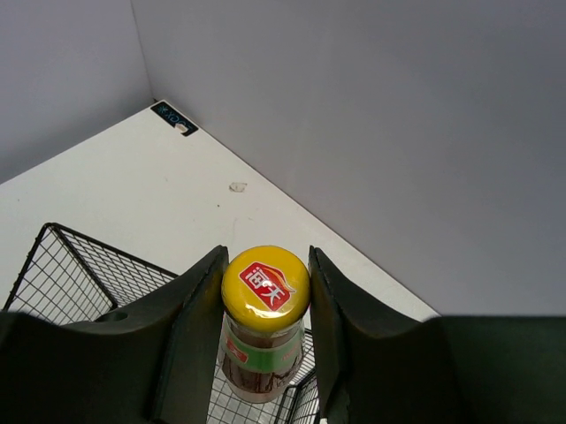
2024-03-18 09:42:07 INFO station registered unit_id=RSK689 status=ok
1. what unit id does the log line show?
RSK689
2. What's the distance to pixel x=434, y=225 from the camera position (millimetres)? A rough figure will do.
435mm.
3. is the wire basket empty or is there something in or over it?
not empty-looking, something's in or over it
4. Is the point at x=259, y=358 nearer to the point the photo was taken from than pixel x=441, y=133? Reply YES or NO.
YES.
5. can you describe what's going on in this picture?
a dark two-fingered gripper is around a container with a yellow lid and a red logo on top, in or just above a black wire mesh basket. the basket is on a white surface in a corner between grey walls. a small dark object with a few markings lies near the far corner.
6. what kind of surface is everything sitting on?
it's a plain white tabletop pushed up against grey walls.
